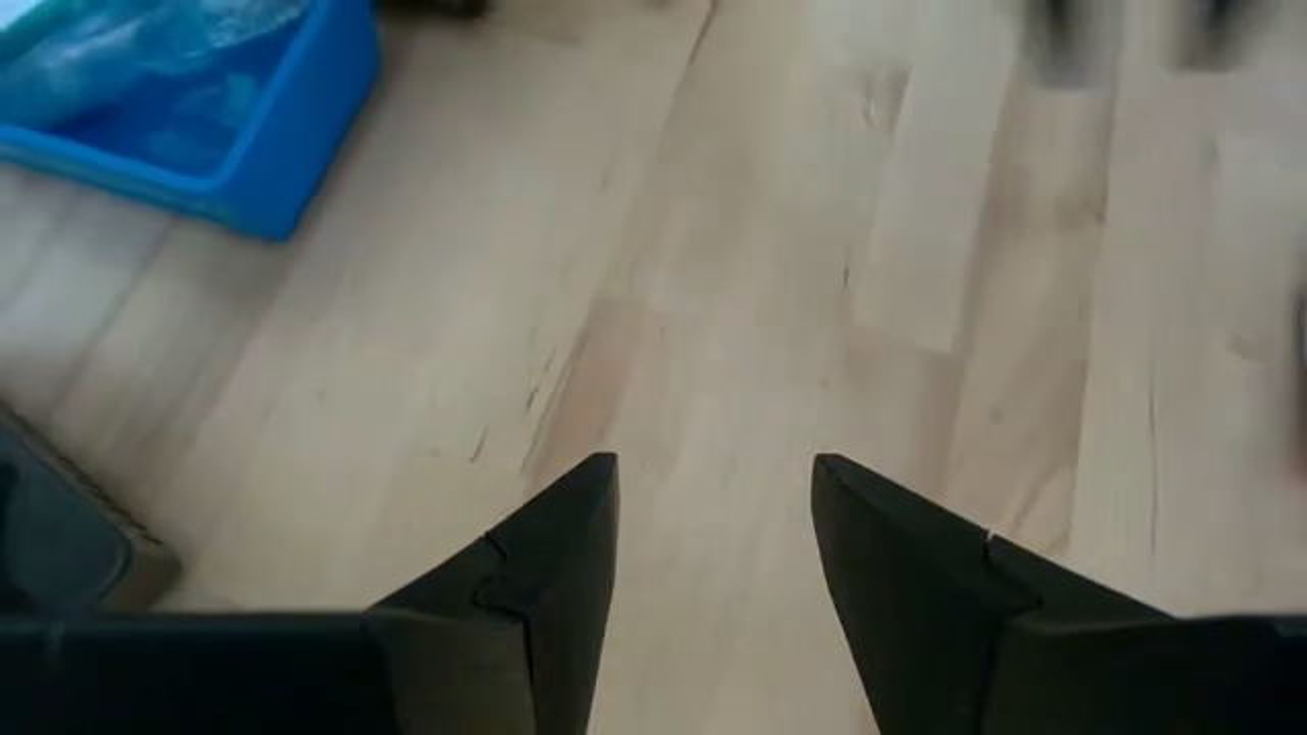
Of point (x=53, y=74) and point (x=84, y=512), point (x=53, y=74) is lower.
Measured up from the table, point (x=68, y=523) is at 4.7 centimetres.
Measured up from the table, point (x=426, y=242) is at 0.0 centimetres.
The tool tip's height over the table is 11.7 centimetres.
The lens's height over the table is 22.7 centimetres.
